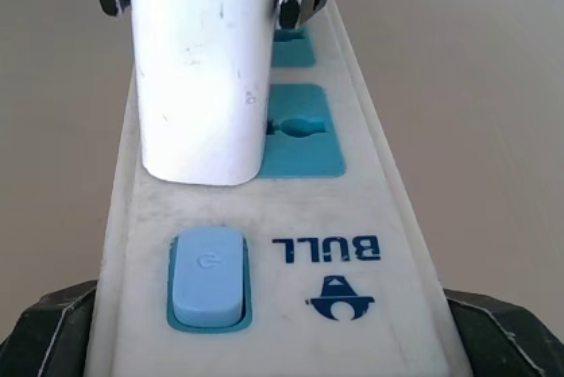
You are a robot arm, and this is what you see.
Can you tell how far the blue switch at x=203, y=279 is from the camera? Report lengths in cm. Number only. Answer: 8.1
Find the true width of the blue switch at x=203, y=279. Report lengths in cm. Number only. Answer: 1.2
